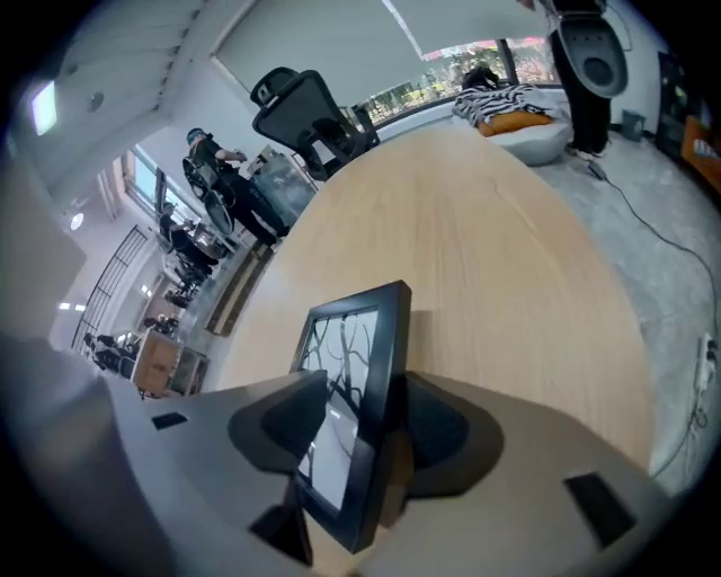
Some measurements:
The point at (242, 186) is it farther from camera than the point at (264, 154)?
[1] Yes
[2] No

2

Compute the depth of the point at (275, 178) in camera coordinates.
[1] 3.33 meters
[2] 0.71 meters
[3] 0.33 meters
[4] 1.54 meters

4

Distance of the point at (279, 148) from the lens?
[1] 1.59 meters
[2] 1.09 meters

1

